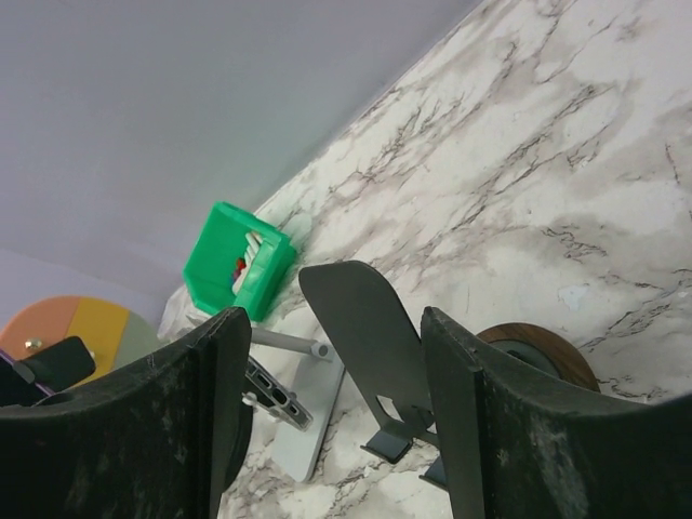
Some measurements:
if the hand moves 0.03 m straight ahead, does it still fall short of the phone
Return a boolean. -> True
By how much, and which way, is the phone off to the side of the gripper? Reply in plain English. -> About 0.268 m left.
